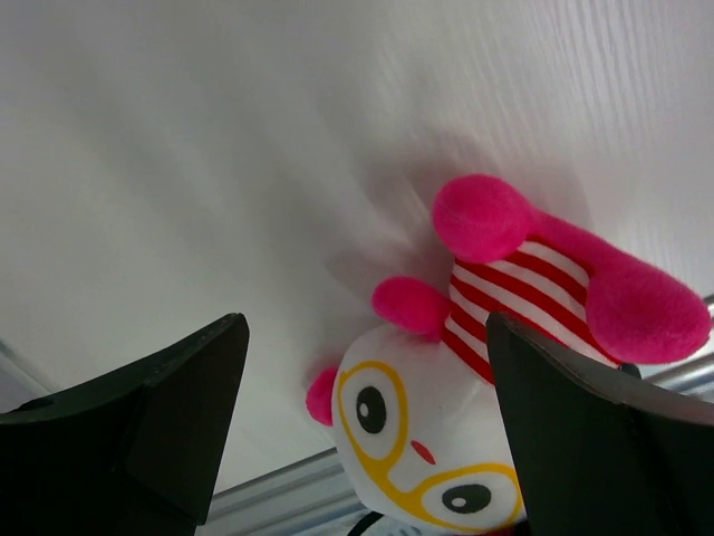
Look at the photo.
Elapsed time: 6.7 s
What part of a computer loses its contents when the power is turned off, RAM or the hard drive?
RAM
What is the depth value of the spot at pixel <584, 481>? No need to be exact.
3 inches
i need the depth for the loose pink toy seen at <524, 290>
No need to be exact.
7 inches
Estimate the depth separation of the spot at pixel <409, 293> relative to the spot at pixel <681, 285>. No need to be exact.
2 inches
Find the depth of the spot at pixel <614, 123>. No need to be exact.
8 inches
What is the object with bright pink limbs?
A plush toy
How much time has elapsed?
6.7 s
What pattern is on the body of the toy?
It has red and white stripes.
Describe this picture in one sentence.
Two dark gripper fingers are near a soft toy lying on a pale surface.
